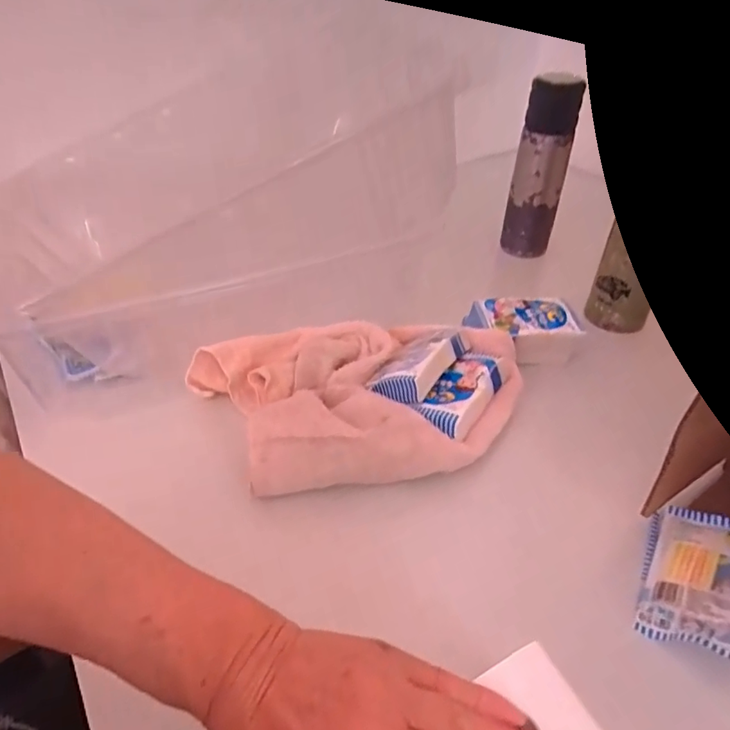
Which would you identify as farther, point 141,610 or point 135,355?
point 135,355

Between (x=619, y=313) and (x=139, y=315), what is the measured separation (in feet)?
1.64

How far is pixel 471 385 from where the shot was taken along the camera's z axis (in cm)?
46.5

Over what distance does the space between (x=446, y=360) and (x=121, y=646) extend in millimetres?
333

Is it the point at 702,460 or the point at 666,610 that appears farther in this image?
the point at 702,460

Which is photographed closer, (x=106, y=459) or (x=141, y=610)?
(x=141, y=610)

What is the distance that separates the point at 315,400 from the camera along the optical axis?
42.2 cm

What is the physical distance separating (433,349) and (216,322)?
22.3 cm

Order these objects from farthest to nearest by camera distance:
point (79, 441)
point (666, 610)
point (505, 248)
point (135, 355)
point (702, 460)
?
point (505, 248) → point (135, 355) → point (79, 441) → point (702, 460) → point (666, 610)

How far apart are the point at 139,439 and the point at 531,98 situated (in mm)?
600

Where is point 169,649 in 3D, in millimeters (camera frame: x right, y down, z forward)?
(-90, 131, 237)

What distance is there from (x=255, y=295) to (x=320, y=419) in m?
0.15

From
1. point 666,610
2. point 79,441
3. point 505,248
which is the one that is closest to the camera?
point 666,610

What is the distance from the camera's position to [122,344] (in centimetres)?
51.2

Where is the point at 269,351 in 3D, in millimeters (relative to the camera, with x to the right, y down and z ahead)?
(-92, -13, 494)

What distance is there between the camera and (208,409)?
1.591 feet

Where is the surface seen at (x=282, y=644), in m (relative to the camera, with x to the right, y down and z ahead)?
(-0.041, 0.139, 0.255)

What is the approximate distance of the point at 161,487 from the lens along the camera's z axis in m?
0.48

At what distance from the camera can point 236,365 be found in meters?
0.48

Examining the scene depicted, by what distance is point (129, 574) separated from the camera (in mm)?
249

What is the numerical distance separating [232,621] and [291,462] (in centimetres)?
15.9

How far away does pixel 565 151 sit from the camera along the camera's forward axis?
0.64 m

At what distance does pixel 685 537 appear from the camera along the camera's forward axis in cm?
37.5
